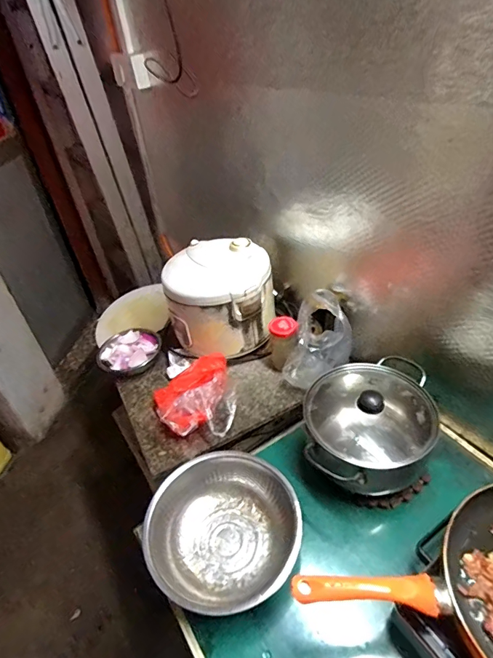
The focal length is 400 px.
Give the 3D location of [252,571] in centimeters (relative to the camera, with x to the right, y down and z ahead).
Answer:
(1.0, 37.7, 62.8)

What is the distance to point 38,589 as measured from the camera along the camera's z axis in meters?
1.50

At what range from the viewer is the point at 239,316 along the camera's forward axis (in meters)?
0.93

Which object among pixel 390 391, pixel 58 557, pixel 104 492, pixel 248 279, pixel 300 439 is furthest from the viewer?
pixel 104 492

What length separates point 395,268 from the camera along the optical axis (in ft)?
2.89

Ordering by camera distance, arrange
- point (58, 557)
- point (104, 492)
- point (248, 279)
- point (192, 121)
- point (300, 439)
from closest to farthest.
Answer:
point (300, 439) → point (248, 279) → point (192, 121) → point (58, 557) → point (104, 492)

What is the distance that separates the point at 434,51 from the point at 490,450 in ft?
2.23

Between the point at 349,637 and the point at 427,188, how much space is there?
2.445 feet

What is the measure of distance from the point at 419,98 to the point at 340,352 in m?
0.50

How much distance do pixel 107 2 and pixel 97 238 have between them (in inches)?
38.78

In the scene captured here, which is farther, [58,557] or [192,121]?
[58,557]

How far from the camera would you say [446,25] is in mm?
528

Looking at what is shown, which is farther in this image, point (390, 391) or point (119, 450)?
point (119, 450)

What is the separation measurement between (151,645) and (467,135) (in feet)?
5.55

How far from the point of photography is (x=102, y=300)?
2.23m

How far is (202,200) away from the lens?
1668 mm

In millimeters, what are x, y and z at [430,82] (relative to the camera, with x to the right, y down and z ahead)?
(261, -349, 573)

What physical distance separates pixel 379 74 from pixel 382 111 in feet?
0.17

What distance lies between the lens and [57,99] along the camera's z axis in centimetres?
155.6

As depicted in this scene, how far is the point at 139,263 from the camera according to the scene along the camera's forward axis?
1995 mm

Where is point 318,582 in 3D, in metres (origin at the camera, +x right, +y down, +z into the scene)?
(0.087, 0.303, 0.484)

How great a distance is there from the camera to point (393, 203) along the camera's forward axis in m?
0.71

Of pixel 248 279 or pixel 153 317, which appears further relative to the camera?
pixel 153 317
